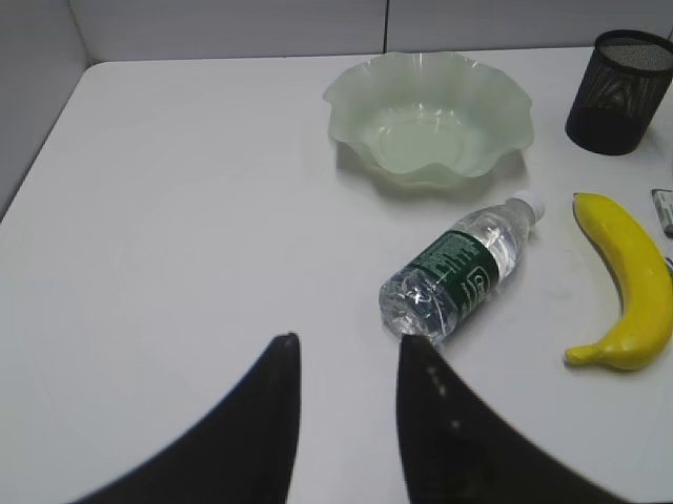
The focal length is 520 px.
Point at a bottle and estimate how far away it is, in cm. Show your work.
Position in the image: (457, 271)
Opposite edges: (434, 240), (492, 293)
Span in pixels = sqrt((492 - 434)**2 + (293 - 240)**2) = 79 px
True span ~ 6.0 cm
Depth = focal length * true span / span in pixels = 520 * 6.0 / 79 = 39.5 cm
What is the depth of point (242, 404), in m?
0.086
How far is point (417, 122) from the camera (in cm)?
59.1
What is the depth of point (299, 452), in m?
0.344
